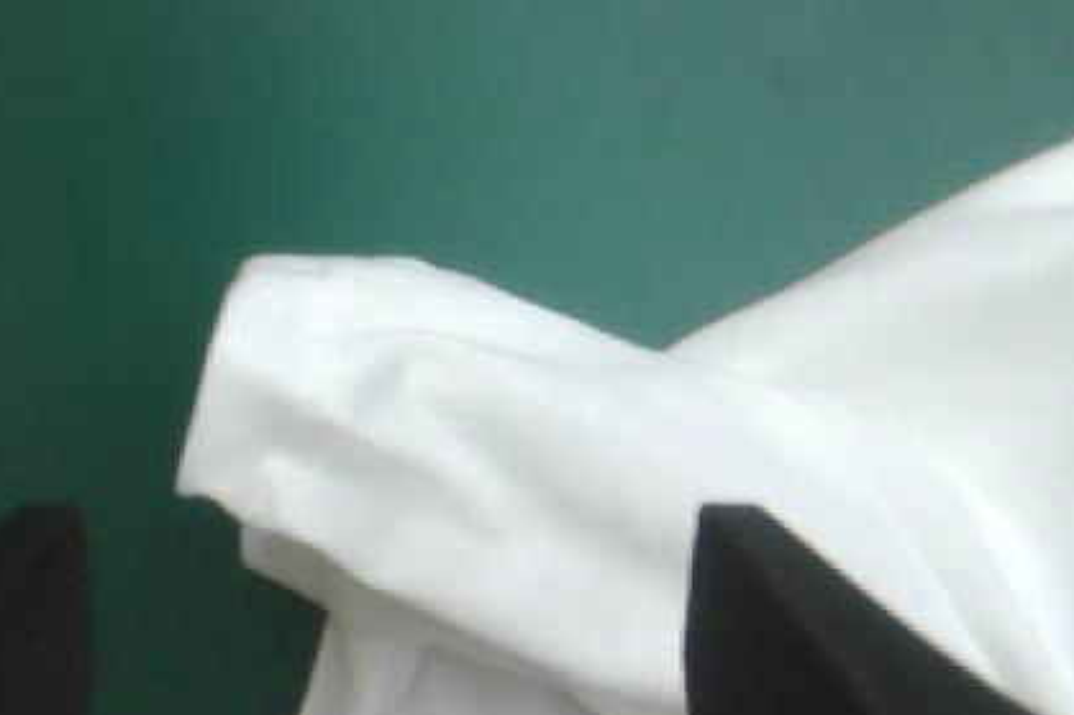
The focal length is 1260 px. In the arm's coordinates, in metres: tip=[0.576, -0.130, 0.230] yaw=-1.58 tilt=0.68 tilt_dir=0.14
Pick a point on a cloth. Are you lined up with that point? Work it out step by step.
Cloth: at (967, 411)
Where the gripper would land if lowered straight down: (478, 621)
Offset right in the picture ≈ 0.097 m
Offset up in the picture ≈ 0.037 m
Picture right, in the arm's axes = (cos(yaw), sin(yaw)) = (cos(-1.58), sin(-1.58)) = (-0.009, -1.000)
Picture up, in the arm's axes = (-sin(yaw), cos(yaw)) = (1.000, -0.009)
Move = offset right * picture right + offset up * picture up = 0.097 * (-0.009, -1.000) + 0.037 * (1.000, -0.009) = (0.036, -0.097) m
New position = tip + move = (0.576, -0.130) + (0.036, -0.097) = (0.612, -0.227) m
Length of the move = sqrt(0.036^2 + (-0.097)^2) = 0.103 m
Lined up (within 0.02 m)? 0.103 >= 0.02, so no
